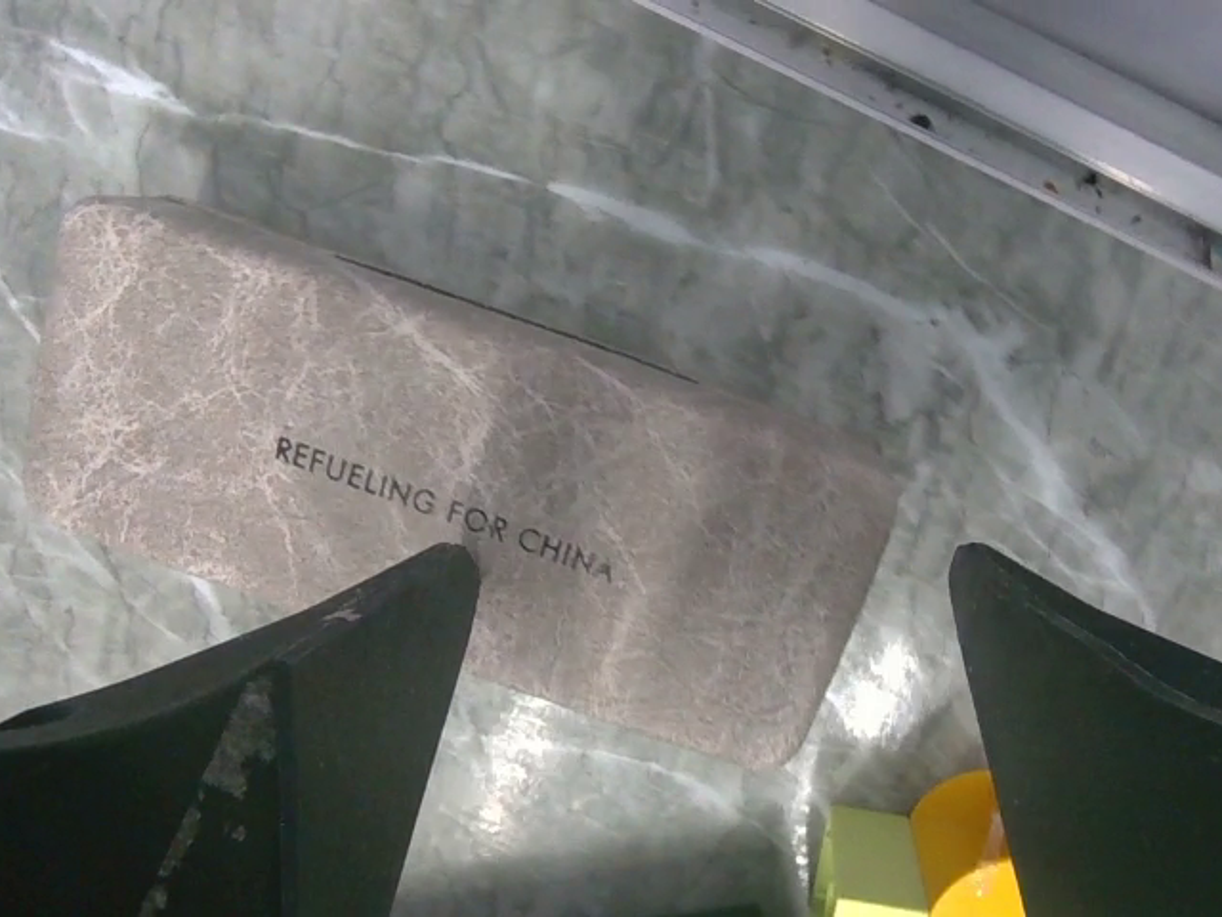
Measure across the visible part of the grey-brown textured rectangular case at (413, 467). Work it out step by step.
Physical span ≈ 15.7 cm
Edge pixels: (45, 337), (852, 622)
Apparent span = sqrt((852 - 45)^2 + (622 - 337)^2) = 856 px
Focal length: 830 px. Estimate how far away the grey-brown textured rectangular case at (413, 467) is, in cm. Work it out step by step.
Distance from the camera = focal length * physical span / apparent span = 830 * 15.7 / 856 = 15.2 cm
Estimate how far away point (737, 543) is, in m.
0.15
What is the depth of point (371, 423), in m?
0.15
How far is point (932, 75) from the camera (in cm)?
16.9
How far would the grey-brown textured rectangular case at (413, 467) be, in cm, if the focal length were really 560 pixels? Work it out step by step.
Distance from the camera = focal length * physical span / apparent span = 560 * 15.7 / 856 = 10.3 cm
